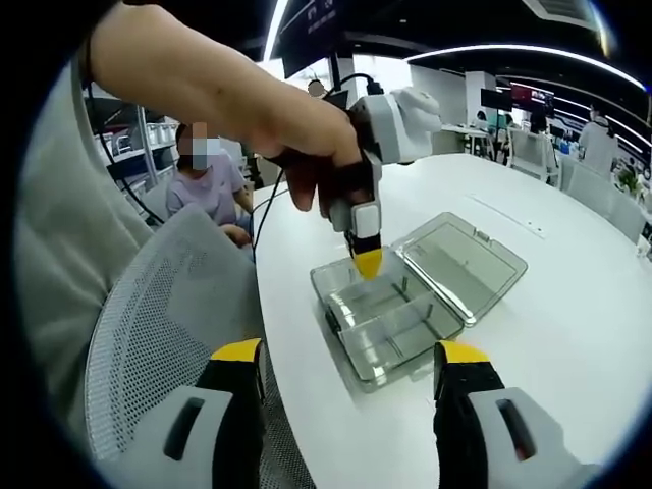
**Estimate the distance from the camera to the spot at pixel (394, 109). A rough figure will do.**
15 cm.

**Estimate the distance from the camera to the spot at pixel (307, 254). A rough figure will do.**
39 cm.

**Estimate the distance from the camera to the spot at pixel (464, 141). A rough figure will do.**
326 cm.

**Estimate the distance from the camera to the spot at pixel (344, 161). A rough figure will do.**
16 cm.

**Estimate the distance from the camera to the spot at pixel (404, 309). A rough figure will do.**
21 cm.

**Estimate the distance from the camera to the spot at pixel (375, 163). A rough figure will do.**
16 cm.

